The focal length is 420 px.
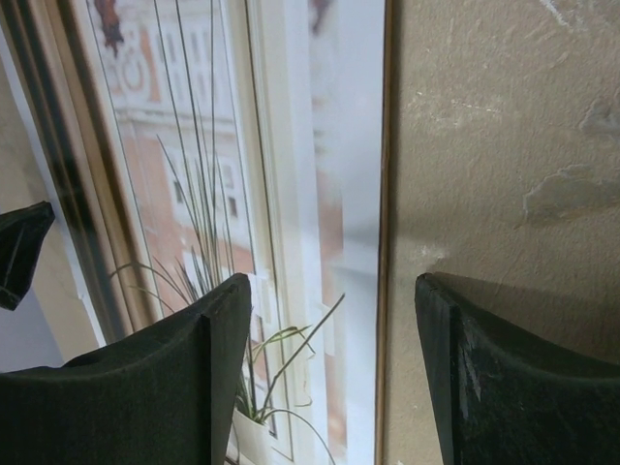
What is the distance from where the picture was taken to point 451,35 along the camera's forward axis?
0.11 meters

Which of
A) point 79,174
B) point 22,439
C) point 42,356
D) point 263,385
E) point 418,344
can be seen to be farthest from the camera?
point 42,356

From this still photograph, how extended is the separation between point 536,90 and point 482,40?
0.02 metres

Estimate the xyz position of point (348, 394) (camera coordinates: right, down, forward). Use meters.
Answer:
(0.018, 0.076, 0.194)

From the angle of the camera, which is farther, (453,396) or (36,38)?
(36,38)

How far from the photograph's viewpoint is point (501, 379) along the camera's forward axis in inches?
2.77

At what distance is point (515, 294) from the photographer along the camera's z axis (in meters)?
0.13

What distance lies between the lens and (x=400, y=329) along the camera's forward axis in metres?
0.16

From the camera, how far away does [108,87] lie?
23.2cm

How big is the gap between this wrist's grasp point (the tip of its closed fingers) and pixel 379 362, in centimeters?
5.0

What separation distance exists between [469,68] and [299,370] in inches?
6.20

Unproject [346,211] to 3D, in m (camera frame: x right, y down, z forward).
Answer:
(0.014, -0.008, 0.156)

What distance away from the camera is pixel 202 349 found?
9.6cm

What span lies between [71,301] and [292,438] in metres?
0.29

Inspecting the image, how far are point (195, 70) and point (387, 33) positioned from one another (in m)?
0.09

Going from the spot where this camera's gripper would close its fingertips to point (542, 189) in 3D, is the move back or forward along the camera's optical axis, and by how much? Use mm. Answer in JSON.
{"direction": "back", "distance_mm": 37}

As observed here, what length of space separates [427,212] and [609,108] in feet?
0.19

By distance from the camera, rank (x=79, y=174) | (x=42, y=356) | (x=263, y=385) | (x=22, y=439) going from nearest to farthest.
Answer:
(x=22, y=439) → (x=263, y=385) → (x=79, y=174) → (x=42, y=356)

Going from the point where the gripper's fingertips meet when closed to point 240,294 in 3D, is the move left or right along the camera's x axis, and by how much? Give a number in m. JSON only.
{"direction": "left", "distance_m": 0.030}

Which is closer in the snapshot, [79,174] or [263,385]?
[263,385]

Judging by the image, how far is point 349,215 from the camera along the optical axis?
0.510ft

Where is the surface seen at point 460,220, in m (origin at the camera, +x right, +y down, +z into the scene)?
(0.048, -0.004, 0.131)

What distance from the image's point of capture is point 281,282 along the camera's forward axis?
0.20m

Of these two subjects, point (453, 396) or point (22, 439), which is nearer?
point (22, 439)

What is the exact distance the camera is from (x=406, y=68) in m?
0.12

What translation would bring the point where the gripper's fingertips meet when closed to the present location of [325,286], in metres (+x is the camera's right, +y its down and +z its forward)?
(-0.002, 0.005, 0.028)

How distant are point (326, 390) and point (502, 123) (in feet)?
0.48
